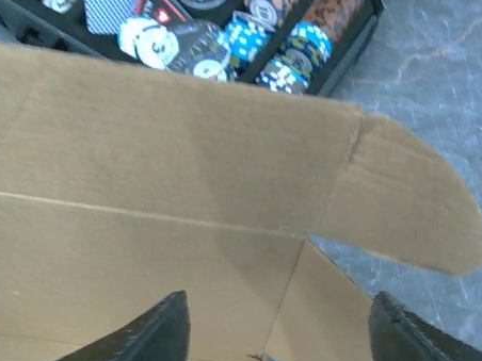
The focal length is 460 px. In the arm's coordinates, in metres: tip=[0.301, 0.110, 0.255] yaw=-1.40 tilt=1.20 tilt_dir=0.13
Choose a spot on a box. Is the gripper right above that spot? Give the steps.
Box: at (67, 185)
Going straight down, the gripper lands at: (257, 350)
Gap right in the image: about -0.069 m
Gap up in the image: about 0.035 m
Image right, in the arm's axes = (cos(yaw), sin(yaw)) = (cos(-1.40), sin(-1.40)) = (0.170, -0.985)
Image up, in the arm's axes = (-sin(yaw), cos(yaw)) = (0.985, 0.170)
Move = gap right * image right + gap up * image up = -0.069 * (0.170, -0.985) + 0.035 * (0.985, 0.170) = (0.023, 0.074) m
Goal = tip + move = (0.301, 0.110) + (0.023, 0.074) = (0.324, 0.184) m
Length of the move = sqrt(0.023^2 + 0.074^2) = 0.077 m
Lined up (within 0.02 m)? 0.077 >= 0.02, so no
